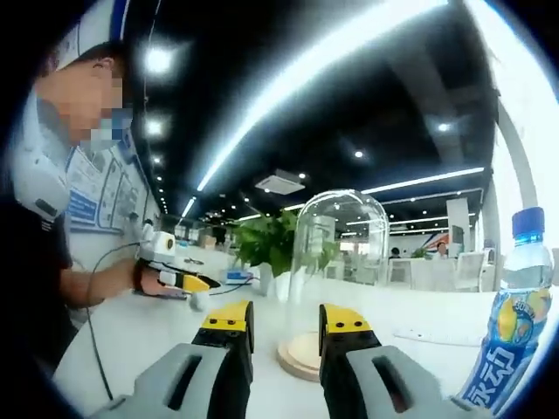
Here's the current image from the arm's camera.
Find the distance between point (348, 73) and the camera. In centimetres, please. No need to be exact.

approx. 164 centimetres

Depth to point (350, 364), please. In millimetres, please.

approx. 47 millimetres

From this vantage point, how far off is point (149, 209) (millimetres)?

approx. 4962 millimetres

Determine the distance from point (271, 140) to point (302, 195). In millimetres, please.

approx. 2097 millimetres

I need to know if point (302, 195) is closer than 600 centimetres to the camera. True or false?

true

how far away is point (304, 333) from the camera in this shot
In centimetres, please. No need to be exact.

approx. 30 centimetres

